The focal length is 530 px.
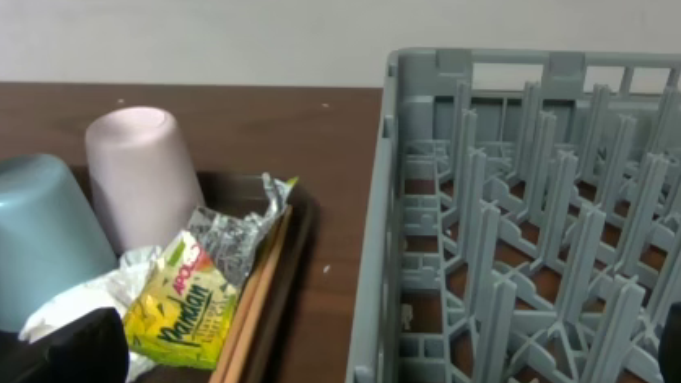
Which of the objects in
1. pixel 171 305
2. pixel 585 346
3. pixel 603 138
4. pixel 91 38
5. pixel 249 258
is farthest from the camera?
pixel 91 38

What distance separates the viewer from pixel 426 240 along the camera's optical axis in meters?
0.369

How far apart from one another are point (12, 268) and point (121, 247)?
68 mm

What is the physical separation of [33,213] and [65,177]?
0.027 meters

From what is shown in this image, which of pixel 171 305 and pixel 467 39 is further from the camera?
pixel 467 39

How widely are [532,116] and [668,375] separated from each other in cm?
35.3

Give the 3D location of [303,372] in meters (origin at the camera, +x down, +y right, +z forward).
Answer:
(0.098, -0.019, 0.297)

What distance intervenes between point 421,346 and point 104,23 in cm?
51.4

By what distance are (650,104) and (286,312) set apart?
319 mm

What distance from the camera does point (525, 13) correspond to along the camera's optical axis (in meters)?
0.542

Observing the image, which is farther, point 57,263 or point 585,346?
point 57,263

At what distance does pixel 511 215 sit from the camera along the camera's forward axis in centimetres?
38.9

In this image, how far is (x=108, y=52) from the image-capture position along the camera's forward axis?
621 mm

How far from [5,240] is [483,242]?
253 mm

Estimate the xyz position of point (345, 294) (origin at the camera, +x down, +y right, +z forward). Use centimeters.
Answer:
(6.5, 0.4, 34.1)

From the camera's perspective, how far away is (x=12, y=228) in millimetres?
295

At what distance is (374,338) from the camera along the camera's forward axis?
18.5 cm

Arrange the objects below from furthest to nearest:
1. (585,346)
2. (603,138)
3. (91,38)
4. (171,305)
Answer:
(91,38) → (603,138) → (171,305) → (585,346)

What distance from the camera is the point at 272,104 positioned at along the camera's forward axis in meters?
0.580

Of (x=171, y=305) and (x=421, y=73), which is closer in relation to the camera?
(x=171, y=305)

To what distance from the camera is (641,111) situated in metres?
0.395

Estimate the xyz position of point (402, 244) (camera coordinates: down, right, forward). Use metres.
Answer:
(0.034, 0.041, 0.346)

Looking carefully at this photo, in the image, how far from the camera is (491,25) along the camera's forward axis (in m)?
0.553
